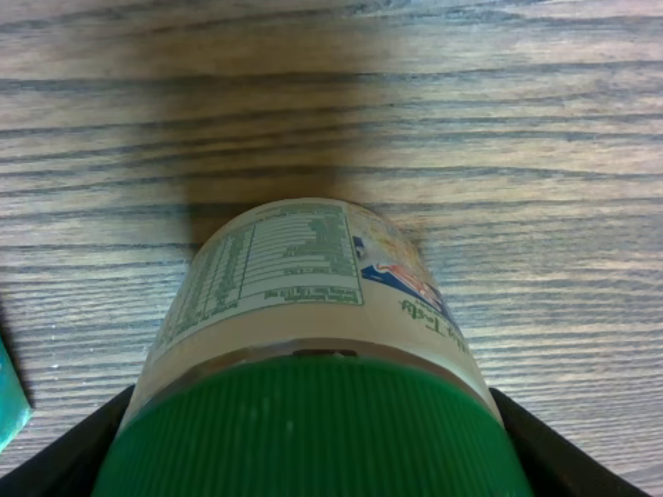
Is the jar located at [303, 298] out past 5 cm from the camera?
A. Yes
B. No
A
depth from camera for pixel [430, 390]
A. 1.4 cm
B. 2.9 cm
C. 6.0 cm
C
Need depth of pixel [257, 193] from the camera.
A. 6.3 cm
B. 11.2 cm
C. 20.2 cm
B
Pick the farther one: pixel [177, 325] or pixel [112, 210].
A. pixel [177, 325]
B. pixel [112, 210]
B
